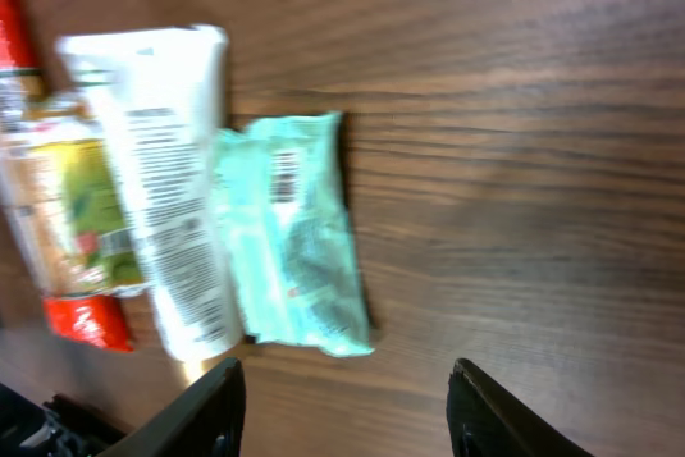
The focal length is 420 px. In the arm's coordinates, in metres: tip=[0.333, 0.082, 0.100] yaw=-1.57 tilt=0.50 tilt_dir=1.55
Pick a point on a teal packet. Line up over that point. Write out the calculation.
Teal packet: at (278, 190)
Where the gripper would land: (466, 218)
Gap right in the picture ≈ -0.081 m
Gap up in the picture ≈ 0.008 m
Picture right, in the arm's axes = (cos(yaw), sin(yaw)) = (cos(-1.57), sin(-1.57)) = (0.001, -1.000)
Picture up, in the arm's axes = (-sin(yaw), cos(yaw)) = (1.000, 0.001)
Move = gap right × picture right + gap up × picture up = -0.081 × (0.001, -1.000) + 0.008 × (1.000, 0.001) = (0.008, 0.081) m
Goal = tip + move = (0.333, 0.082) + (0.008, 0.081) = (0.341, 0.163) m
Distance to move = √(0.008² + 0.081²) = 0.081 m
Lined up before moving (within 0.02 m)? 0.081 ≥ 0.02, so no
